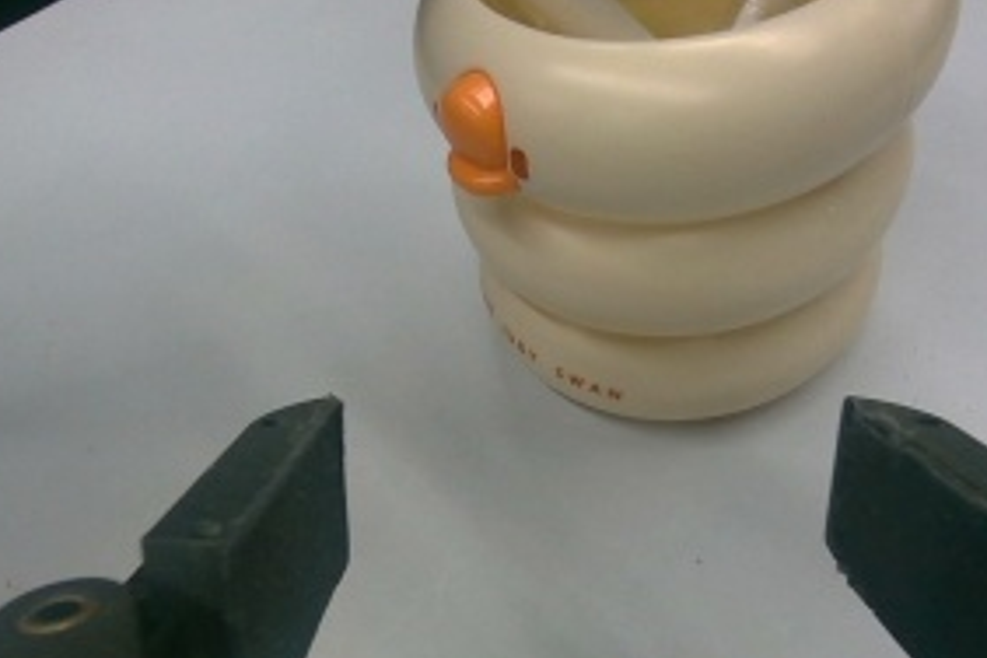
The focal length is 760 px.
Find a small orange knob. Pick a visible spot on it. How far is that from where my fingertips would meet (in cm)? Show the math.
Where the fingertips would meet: at (580, 446), depth: about 11.2 cm
Small orange knob: at (474, 117), depth: about 12.9 cm
Ahead = object depth - fingertip depth = 12.9 - 11.2 = 1.7 cm
Right of the fingertips: about -1.7 cm
Down from the fingertips: about -5.5 cm
Total distance = sqrt(ahead^2 + right^2 + down^2) = sqrt(1.7^2 + (-1.7)^2 + (-5.5)^2) = 6.0 cm
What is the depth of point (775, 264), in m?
0.143
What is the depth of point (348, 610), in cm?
18.0
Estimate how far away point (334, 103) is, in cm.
30.6
